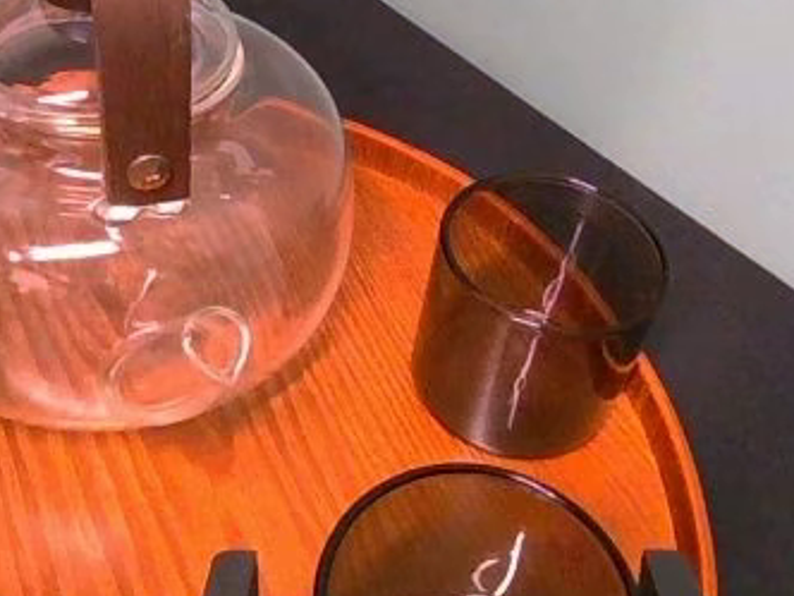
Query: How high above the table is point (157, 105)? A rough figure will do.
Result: 11 centimeters.
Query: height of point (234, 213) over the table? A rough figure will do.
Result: 7 centimeters.
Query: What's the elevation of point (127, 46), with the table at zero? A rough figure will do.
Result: 13 centimeters.
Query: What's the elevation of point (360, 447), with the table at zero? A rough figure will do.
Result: 0 centimeters.
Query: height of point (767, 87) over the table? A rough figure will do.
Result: 6 centimeters.
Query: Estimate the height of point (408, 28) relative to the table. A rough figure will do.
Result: 0 centimeters.
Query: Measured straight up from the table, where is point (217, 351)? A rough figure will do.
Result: 5 centimeters.
